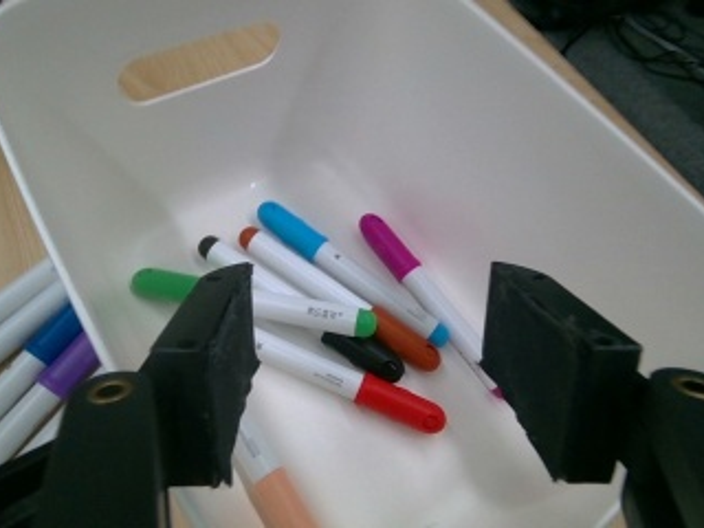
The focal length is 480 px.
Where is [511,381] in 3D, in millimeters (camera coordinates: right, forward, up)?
(30, 91, -22)

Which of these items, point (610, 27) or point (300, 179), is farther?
point (610, 27)

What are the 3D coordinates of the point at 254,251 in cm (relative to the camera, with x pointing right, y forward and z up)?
(-5.7, 27.6, 0.7)

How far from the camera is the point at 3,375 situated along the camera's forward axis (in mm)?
222

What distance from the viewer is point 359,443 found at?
24.8 cm

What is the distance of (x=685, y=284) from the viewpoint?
0.584 feet

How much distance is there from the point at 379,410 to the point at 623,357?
0.629 feet

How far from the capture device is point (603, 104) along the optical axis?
420mm

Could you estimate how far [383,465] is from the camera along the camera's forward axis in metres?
0.246

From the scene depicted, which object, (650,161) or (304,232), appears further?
(304,232)

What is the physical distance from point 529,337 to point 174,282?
0.211m

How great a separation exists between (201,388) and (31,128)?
0.158m

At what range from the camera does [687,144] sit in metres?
1.448

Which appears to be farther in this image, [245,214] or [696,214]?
[245,214]

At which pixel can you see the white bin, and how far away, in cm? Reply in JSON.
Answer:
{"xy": [548, 166], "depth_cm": 20.4}

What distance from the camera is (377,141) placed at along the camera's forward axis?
285mm

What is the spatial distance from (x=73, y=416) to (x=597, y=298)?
209 millimetres

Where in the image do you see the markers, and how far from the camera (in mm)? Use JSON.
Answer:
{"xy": [326, 320], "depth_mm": 256}

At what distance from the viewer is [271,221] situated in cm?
28.6
